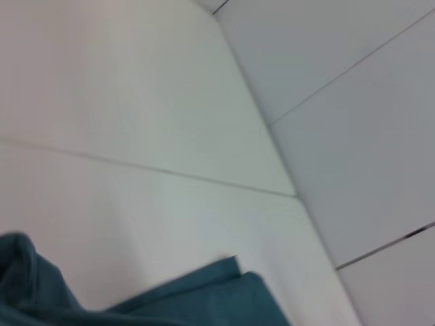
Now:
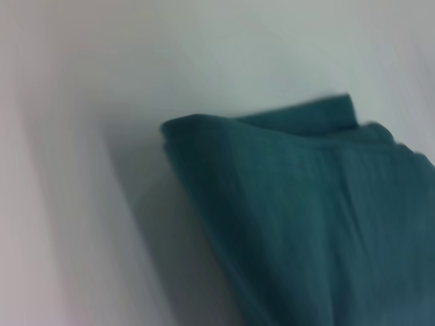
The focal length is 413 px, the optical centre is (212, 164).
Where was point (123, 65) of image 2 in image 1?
[79, 262]
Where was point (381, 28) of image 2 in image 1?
[242, 221]
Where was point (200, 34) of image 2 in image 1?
[125, 237]
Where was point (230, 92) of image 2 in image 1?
[142, 273]
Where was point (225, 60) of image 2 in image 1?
[140, 253]
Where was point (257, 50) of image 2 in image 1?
[160, 244]
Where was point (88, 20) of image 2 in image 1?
[61, 236]
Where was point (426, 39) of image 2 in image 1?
[275, 225]
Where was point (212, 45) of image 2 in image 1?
[132, 243]
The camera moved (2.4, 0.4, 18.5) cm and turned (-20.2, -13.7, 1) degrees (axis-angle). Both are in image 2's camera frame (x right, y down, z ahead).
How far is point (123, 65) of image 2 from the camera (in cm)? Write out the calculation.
Same point in image 1: (79, 262)
Lens distortion: small
Without the rotation = (79, 262) rotated by (20.2, 13.7, -1) degrees = (185, 114)
Shift in x = 185 - 123 = 62 px
Pixels from centre = 185 - 212 = -27 px
Depth = (focal length * move right - pixels from centre * move ahead) / shift = (413 * 2.4 - (-27) * 18.5) / 62 = (991.2 - (-499.5)) / 62 = 1490.7 / 62 = 24.0 cm
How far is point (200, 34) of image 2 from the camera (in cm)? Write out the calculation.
Same point in image 1: (125, 237)
Lens distortion: small
Without the rotation = (125, 237) rotated by (20.2, 13.7, -1) degrees = (226, 90)
Shift in y = 90 - 34 = 56 px
Pixels from centre = 90 - 164 = -74 px
Depth = (focal length * move down - pixels from centre * move ahead) / shift = (413 * 0.4 - (-74) * 18.5) / 56 = (165.2 - (-1369)) / 56 = 1534.2 / 56 = 27.4 cm
